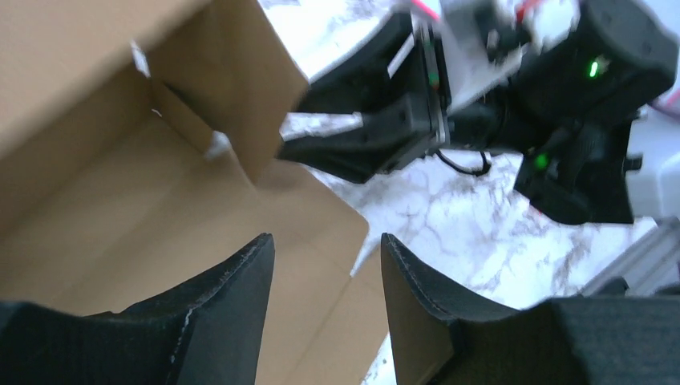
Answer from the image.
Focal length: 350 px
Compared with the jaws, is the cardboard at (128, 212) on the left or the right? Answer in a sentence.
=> With respect to the fingers, the cardboard at (128, 212) is located on the left.
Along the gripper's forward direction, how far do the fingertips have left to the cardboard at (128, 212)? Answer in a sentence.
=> Along the tool axis, the cardboard at (128, 212) sits beyond the tool tip by 9.4 centimetres.
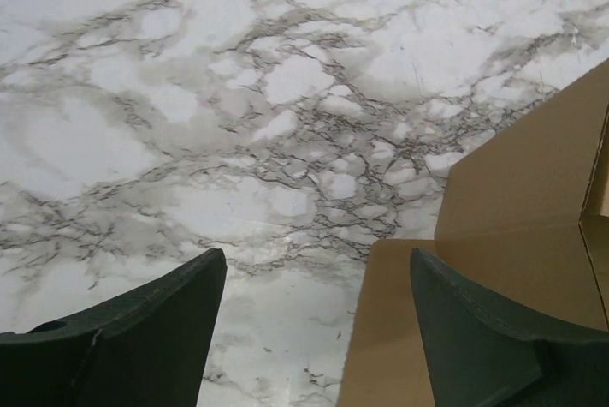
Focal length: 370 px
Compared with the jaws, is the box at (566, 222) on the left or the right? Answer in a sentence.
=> With respect to the fingers, the box is located on the right.
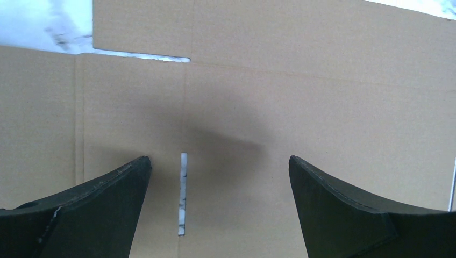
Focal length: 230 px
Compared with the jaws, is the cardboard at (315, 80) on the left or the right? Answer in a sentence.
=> With respect to the fingers, the cardboard at (315, 80) is located on the right.
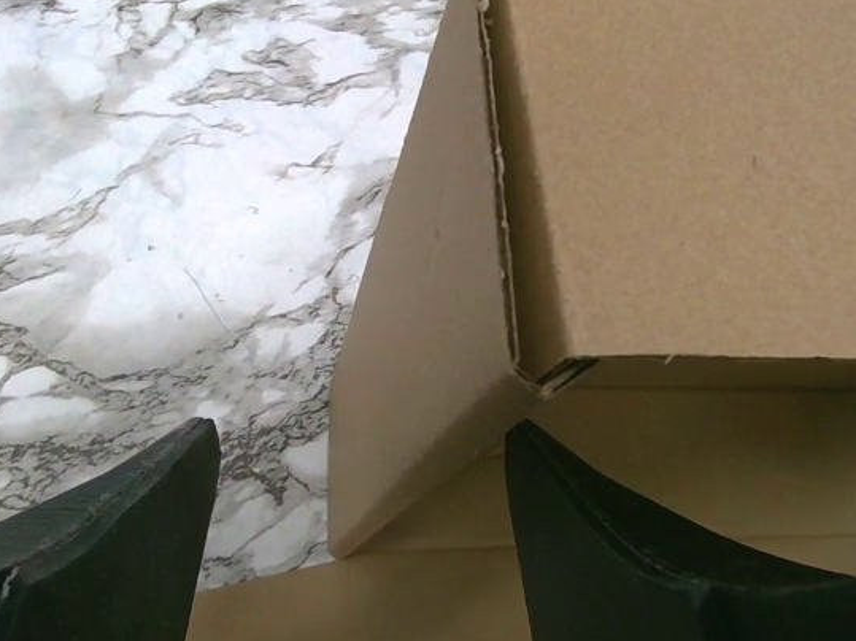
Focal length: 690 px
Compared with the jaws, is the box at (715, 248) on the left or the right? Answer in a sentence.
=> With respect to the fingers, the box is located on the right.
